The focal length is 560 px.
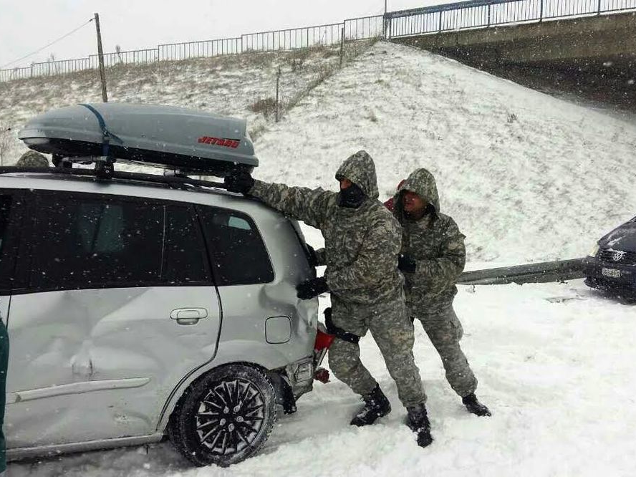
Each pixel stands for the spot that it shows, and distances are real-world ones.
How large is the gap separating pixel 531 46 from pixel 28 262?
18926 millimetres

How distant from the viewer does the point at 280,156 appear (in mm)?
16894

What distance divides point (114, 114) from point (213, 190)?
716 millimetres

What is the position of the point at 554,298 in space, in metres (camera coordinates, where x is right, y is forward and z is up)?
(3.19, 7.52, -0.80)

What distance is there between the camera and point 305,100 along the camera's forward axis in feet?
64.1

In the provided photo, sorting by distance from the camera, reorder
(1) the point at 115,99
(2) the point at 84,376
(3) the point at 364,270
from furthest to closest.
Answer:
1. (1) the point at 115,99
2. (3) the point at 364,270
3. (2) the point at 84,376

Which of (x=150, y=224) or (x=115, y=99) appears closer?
(x=150, y=224)

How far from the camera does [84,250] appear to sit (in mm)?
3033

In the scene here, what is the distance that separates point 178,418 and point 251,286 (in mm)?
851

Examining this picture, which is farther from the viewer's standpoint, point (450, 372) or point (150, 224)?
point (450, 372)

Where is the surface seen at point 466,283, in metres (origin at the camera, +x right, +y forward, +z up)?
(2.20, 8.30, -0.67)

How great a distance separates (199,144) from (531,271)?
21.1 ft

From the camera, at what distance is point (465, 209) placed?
1326 centimetres

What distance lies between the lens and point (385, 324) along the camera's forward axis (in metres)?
3.72

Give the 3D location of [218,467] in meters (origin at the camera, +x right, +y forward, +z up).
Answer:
(-0.57, 3.23, -1.31)

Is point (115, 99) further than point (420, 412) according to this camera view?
Yes

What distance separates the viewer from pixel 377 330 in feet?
12.4

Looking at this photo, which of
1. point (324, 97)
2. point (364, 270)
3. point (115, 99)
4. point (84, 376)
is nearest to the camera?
point (84, 376)

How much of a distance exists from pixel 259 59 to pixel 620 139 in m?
15.4

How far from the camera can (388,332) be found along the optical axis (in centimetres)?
373

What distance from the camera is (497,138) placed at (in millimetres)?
15682

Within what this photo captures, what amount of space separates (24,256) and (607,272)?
22.7 ft

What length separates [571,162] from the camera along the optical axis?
14486 mm
